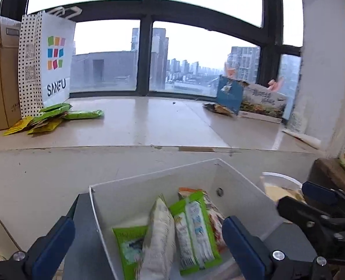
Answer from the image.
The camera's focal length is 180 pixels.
- Please identify which of the pale snack packet seen at column 156, row 242 and the green packet seen at column 194, row 237 is nearest the camera.
- Pretty sure it's the pale snack packet.
- Need depth of the white bin seen at column 124, row 197 from the camera.
- It's roughly 30.1 cm from the lens.
- distance the white bin seen at column 124, row 197 and the green packet seen at column 194, row 237
- About 14.5 cm, straight-line.
- Checking: how far is the spot at column 150, row 222 from my camera right now?
- I'd say 29.0 cm.
- Along the viewing direction, how far away is the spot at column 51, row 40?
- Roughly 47.9 cm from the viewpoint.
- Which is farther out, the spot at column 80, row 268 or the spot at column 153, row 103?
- The spot at column 153, row 103 is the farther one.
- How much distance separates the camera from the spot at column 1, row 186?
- Maybe 32.3 cm.
- Looking at this photo, what's the depth of the spot at column 150, row 84?
- About 90.1 cm.
